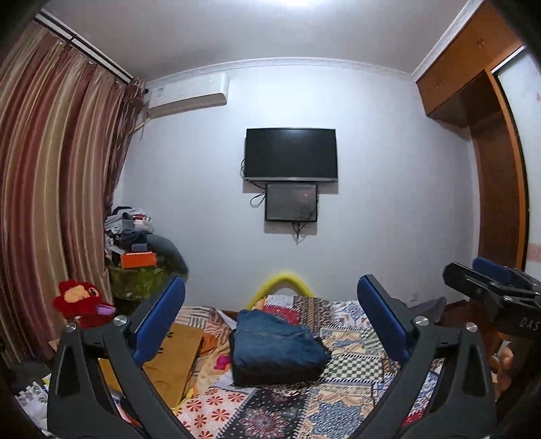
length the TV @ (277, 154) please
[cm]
70.8
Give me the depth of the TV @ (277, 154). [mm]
1523
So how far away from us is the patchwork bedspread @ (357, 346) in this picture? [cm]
53.6
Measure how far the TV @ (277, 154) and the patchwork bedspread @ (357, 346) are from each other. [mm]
1353
